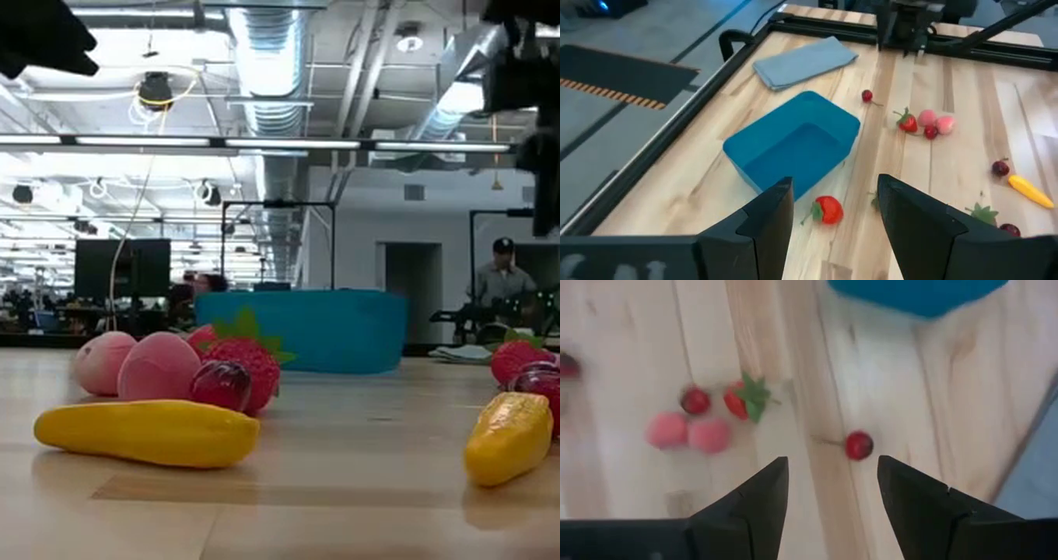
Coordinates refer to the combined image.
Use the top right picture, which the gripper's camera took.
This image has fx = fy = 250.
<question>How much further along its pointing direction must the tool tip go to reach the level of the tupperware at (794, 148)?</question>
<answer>Around 31.9 centimetres to go.</answer>
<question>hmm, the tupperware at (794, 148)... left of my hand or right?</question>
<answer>Going by the photo, left.</answer>
